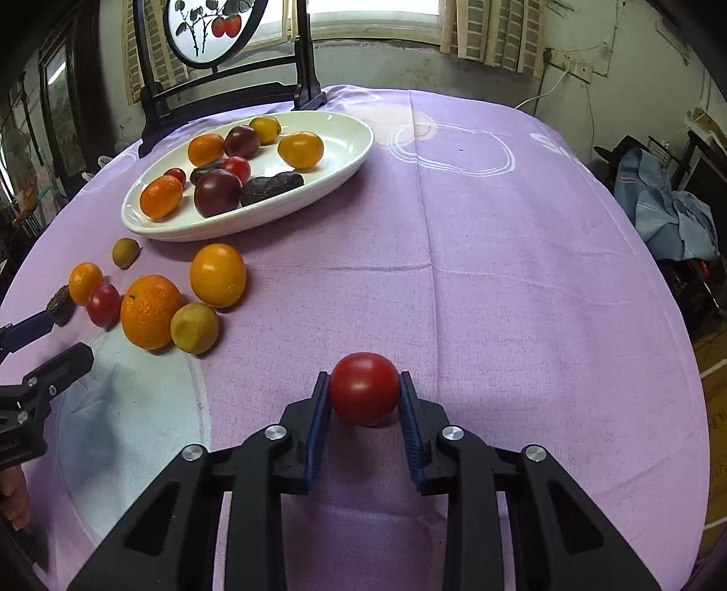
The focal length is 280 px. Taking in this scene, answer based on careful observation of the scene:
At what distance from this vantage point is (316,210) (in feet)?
0.665

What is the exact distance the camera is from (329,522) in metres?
0.091

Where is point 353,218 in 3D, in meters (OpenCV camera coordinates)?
(-0.008, -0.066, 0.197)

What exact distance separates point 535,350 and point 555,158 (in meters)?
0.310

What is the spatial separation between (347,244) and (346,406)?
4.42 inches

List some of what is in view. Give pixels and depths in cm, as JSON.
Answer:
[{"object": "small red tomato", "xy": [365, 393], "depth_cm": 10.1}]

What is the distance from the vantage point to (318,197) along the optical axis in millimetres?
181

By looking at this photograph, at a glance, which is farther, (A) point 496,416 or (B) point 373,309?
(B) point 373,309

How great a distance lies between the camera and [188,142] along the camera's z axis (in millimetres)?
254

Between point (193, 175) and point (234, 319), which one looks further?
point (193, 175)

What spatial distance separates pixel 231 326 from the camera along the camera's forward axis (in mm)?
145

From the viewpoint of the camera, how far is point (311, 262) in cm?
17.2

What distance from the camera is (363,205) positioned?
206mm

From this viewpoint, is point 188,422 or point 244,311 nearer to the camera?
point 188,422

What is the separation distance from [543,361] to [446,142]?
261 mm

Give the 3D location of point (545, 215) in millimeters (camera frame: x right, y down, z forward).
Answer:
(159, -83, 200)

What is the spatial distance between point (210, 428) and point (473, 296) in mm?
159

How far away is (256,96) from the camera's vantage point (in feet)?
1.138
